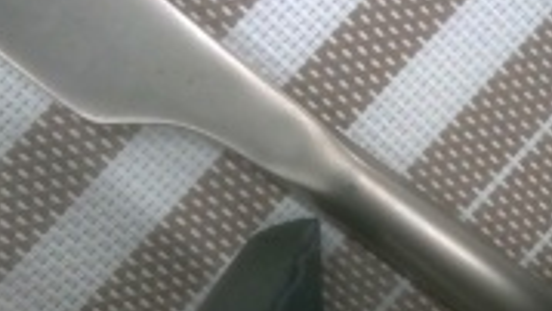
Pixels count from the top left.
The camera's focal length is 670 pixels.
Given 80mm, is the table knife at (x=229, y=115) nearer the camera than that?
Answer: no
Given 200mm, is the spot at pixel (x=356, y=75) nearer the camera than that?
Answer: yes
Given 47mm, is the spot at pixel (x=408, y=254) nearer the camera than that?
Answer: no
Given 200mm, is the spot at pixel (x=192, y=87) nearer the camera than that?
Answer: yes
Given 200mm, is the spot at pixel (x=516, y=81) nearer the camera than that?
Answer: yes
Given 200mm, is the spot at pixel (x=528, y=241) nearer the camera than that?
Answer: yes
